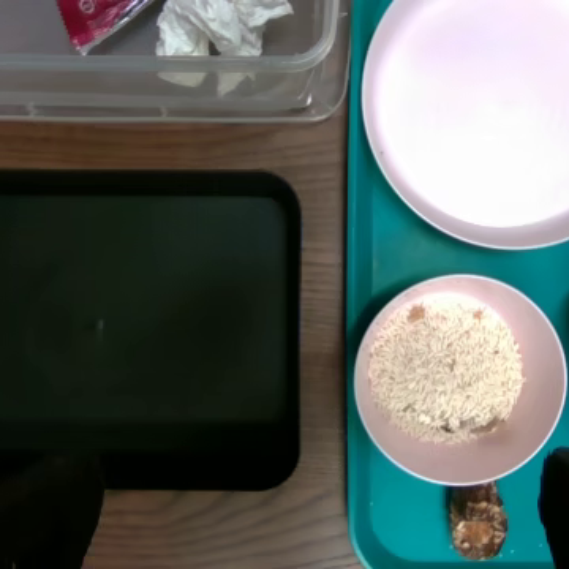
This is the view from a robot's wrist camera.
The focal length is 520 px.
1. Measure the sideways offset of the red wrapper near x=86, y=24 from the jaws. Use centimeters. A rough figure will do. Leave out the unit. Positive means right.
-14
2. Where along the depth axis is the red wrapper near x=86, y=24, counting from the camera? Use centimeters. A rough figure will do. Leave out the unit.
29
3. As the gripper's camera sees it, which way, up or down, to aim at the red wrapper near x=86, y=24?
up
